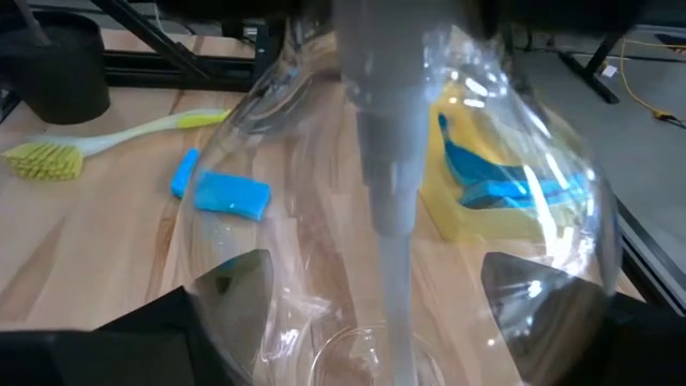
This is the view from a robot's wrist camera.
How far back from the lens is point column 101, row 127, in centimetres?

44.4 centimetres

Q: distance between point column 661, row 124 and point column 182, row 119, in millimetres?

3197 millimetres

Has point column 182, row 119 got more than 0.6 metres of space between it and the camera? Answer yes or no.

No

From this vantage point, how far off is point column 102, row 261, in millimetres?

320 millimetres

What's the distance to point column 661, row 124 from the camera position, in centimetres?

246.1 centimetres

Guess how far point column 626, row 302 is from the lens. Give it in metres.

0.066 metres

